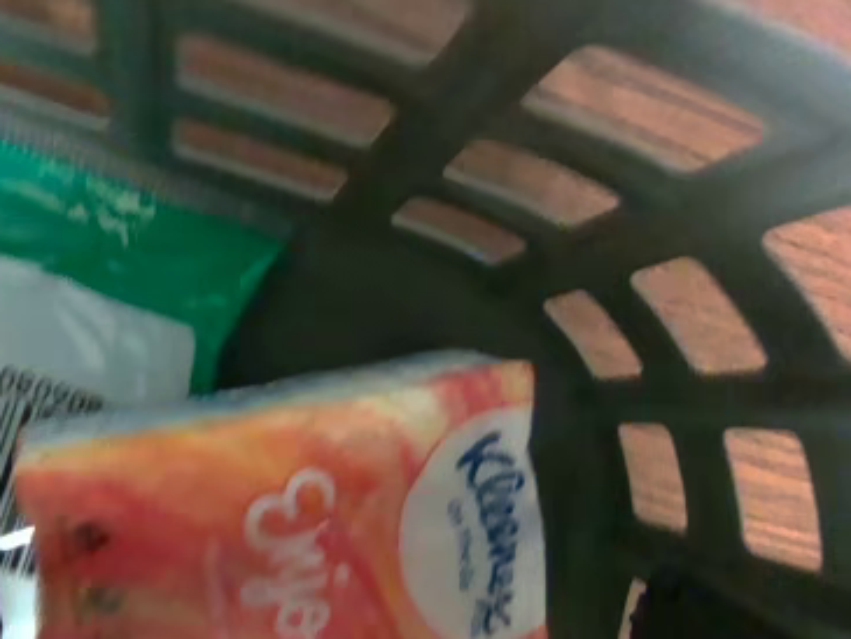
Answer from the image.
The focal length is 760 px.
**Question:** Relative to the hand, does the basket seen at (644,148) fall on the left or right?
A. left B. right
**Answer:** B

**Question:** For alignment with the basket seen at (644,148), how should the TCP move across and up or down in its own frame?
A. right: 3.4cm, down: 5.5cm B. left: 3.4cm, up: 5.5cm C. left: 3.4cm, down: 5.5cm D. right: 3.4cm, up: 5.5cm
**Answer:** D

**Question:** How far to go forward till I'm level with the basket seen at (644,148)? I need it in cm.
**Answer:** 0.8cm

